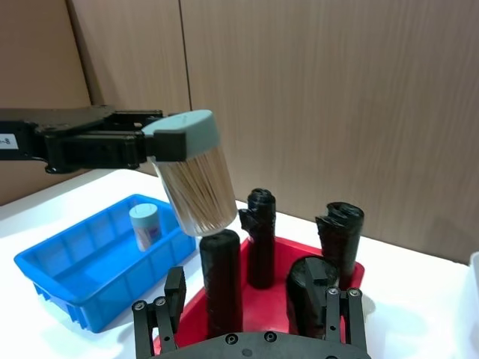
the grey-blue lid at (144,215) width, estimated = 46 mm.
